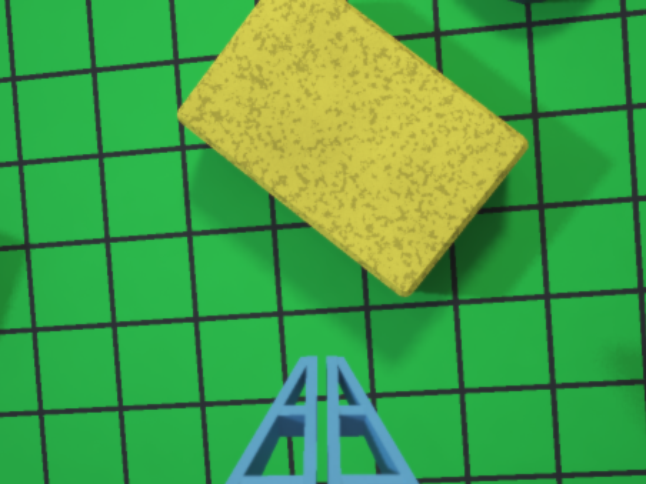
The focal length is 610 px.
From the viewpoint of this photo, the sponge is 8 in away.
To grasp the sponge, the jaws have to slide right.
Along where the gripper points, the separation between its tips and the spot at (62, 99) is 6 in.
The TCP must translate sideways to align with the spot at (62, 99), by 4 in left.
